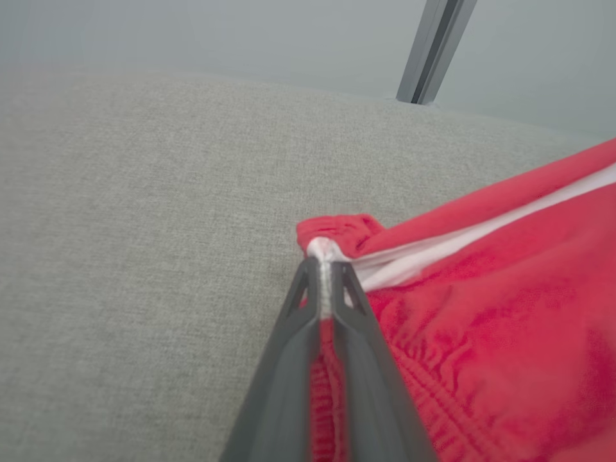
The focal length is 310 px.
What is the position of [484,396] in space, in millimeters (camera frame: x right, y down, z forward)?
(64, 60, 105)

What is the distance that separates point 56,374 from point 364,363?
0.359 feet

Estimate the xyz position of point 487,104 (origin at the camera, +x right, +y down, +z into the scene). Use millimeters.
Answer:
(324, -229, 551)

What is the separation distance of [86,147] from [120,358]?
13.4cm

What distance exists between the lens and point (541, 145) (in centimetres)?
25.8

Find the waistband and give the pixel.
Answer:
(434, 385)

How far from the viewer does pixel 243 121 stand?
226 millimetres

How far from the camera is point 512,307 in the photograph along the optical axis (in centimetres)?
13.0

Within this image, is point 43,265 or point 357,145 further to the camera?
point 357,145

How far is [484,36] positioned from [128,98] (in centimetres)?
51.7

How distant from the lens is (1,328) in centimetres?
11.7

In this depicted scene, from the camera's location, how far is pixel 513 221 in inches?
6.48

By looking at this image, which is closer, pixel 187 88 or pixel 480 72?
pixel 187 88

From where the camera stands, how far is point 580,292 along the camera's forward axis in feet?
0.444

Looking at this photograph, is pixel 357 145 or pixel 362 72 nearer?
pixel 357 145

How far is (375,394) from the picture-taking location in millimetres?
59

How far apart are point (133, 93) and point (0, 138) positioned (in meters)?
0.085

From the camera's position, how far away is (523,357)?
11.7 cm
